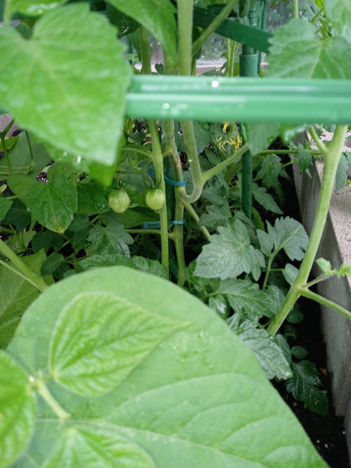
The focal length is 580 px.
Edge to edge, how wide is the thick green stalk at (156,151)? Give it in cm. 1.1
Give me the width of the tomato leaf at (229,253), please. Give it in cm. 5.9
I need the width of the large heart-shaped leaf at (53,203). Give it in cm. 6.0
